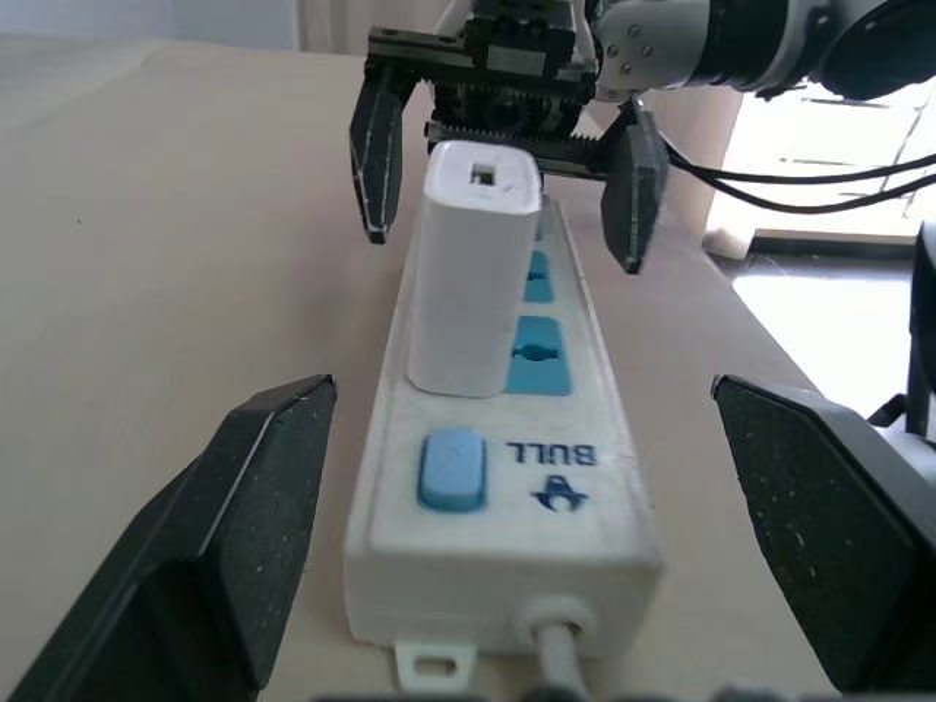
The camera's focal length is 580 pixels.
Which has less clearance from the photo's top edge, the strip or the charger?
The charger
Plotting raw top-origin pixel (x, y) centers on a standard y-up chart, which point sits nearer the chart's bottom, the charger or the strip?
The charger
